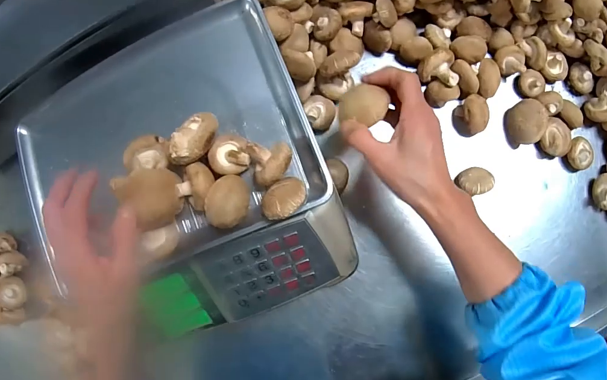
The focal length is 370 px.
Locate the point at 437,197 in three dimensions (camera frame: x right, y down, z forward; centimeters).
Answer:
(11.3, 0.5, 30.3)

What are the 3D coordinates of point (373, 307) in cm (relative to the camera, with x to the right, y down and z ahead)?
(8.8, 14.6, 44.6)

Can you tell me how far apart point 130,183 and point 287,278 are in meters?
0.209

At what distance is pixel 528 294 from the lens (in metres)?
0.260

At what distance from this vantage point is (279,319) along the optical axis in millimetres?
450

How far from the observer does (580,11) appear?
0.353 m

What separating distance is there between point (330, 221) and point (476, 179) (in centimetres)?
18.7

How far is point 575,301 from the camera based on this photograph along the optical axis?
25.2 centimetres

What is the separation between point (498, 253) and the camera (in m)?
0.297

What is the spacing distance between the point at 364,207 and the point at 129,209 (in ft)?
0.927

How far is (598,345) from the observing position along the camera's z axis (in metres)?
0.238

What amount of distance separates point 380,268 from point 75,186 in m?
0.357

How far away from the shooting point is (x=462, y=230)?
0.301 meters

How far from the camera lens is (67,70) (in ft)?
1.199

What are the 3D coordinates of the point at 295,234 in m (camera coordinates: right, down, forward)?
(-0.009, 0.047, 0.391)

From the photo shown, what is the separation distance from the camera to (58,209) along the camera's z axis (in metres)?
0.255
